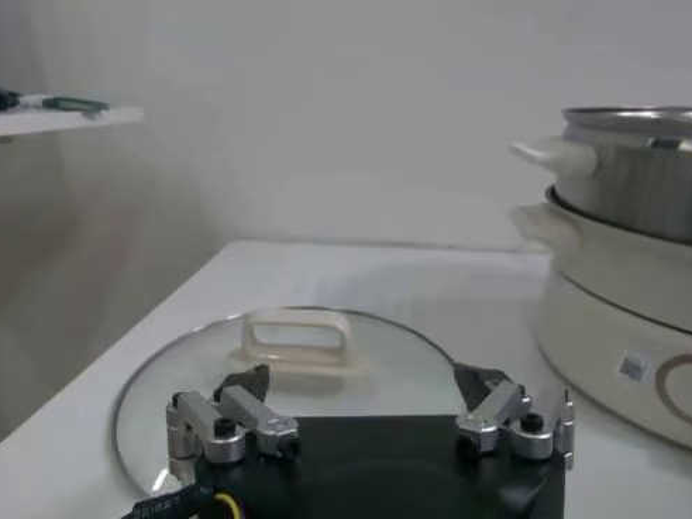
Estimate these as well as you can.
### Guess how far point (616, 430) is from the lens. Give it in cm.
Approx. 34.9 cm.

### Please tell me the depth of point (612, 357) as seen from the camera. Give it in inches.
Approx. 13.6 in.

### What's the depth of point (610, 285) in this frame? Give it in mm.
Approx. 341 mm.

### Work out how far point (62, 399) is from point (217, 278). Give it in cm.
Approx. 27.7 cm.

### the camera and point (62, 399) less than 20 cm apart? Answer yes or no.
No.

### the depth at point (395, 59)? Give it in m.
Approx. 0.670 m.

